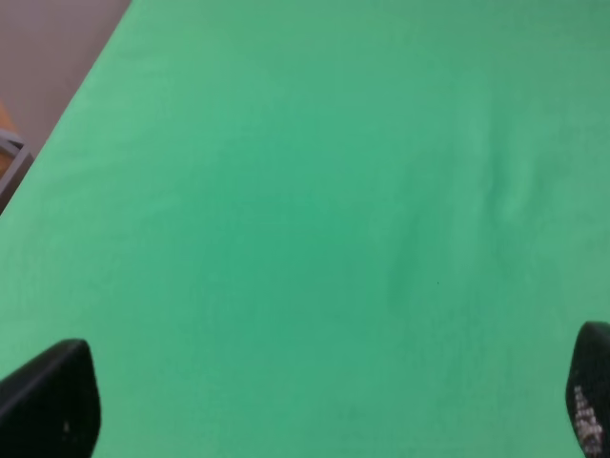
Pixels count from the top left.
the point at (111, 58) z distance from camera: 0.475 m
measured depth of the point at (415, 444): 0.339 m
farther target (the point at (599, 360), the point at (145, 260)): the point at (145, 260)
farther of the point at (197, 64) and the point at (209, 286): the point at (197, 64)
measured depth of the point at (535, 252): 0.389 m
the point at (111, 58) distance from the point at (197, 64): 0.072 m
